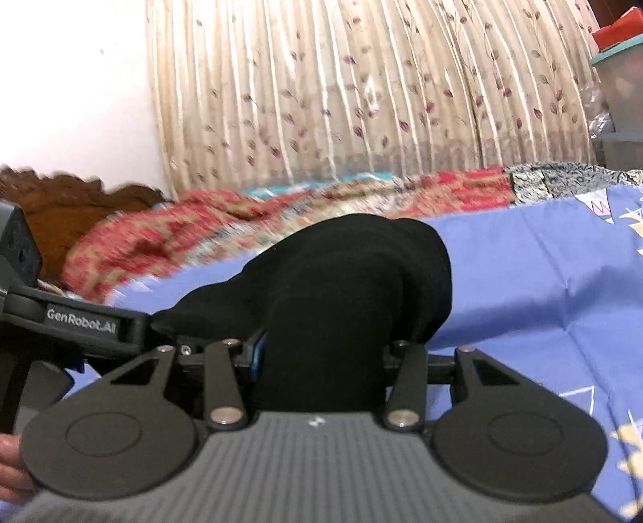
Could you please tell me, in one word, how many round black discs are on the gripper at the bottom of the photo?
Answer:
Two
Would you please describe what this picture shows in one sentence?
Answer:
A black gripper is holding a piece of black fabric over a bed with blue and red patterned bedding, with a patterned curtain behind it.
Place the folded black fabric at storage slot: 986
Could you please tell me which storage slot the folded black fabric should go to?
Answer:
Storage slot 986
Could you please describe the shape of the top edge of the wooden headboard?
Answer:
The top edge of the headboard is wavy and scalloped.
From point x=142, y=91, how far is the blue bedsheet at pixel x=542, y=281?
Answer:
About 180.0 cm
